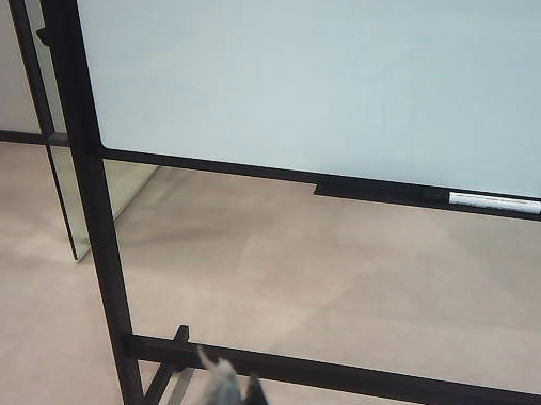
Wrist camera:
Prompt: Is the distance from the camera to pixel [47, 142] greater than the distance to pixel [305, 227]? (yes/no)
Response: No

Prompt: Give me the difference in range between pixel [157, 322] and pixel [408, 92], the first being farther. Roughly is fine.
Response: 3 ft

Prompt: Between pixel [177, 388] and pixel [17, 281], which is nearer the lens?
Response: Pixel [177, 388]

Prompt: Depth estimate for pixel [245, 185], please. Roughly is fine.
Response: 7 ft

